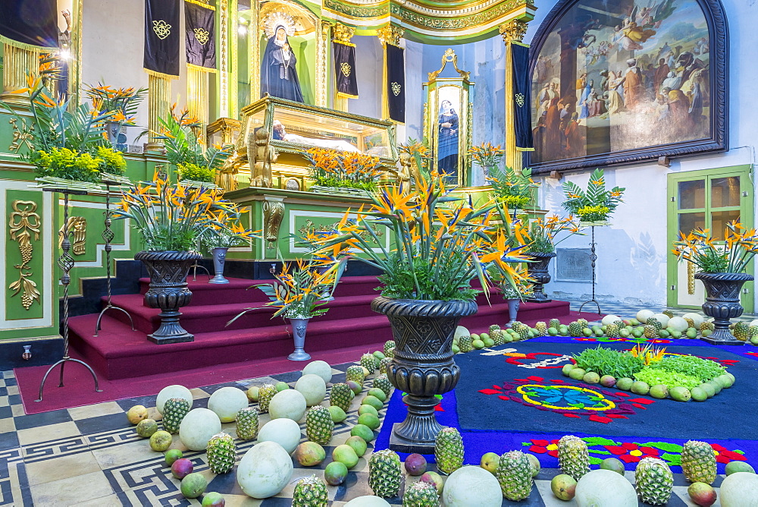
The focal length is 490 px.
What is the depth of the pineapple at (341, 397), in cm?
269.5
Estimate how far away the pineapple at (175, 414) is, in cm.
241.2
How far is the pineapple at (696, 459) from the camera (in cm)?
183.8
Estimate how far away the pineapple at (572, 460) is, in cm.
186.6
